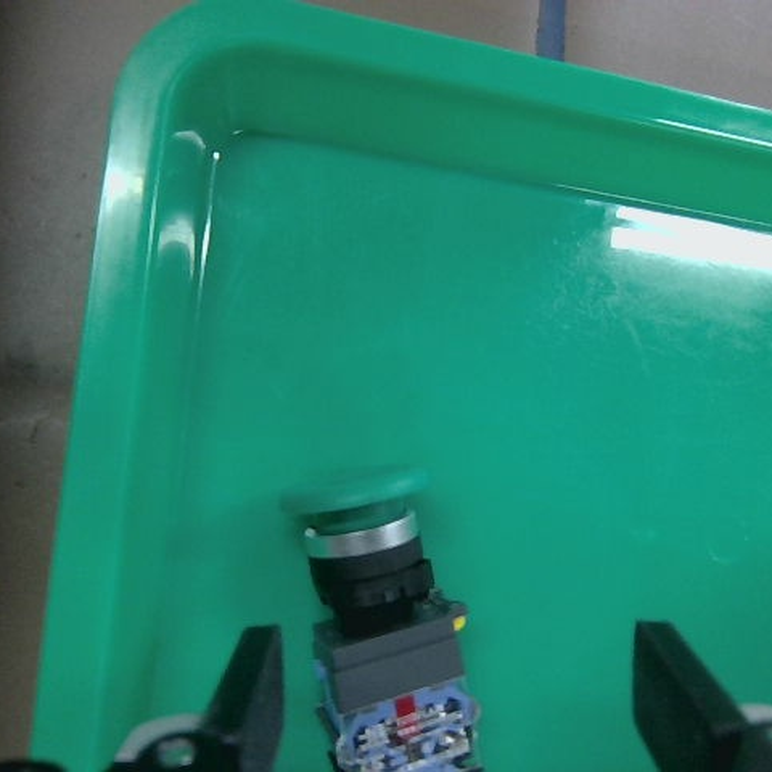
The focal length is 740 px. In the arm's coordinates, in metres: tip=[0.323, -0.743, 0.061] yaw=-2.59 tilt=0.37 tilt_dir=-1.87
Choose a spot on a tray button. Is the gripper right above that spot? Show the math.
Tray button: pixel (373, 603)
Where the gripper would land: (418, 637)
Gap right in the image ≈ -0.011 m
Gap up in the image ≈ 0.008 m
Image right, in the arm's axes = (cos(yaw), sin(yaw)) = (cos(-2.59), sin(-2.59)) = (-0.852, -0.524)
Image up, in the arm's axes = (-sin(yaw), cos(yaw)) = (0.524, -0.852)
Move = gap right · image right + gap up · image up = -0.011 · (-0.852, -0.524) + 0.008 · (0.524, -0.852) = (0.014, -0.001) m
Goal = tip + move = (0.323, -0.743) + (0.014, -0.001) = (0.337, -0.744) m
Distance to move = √(0.014² + (-0.001)²) = 0.014 m
Lined up (within 0.02 m)? 0.014 < 0.02, so yes
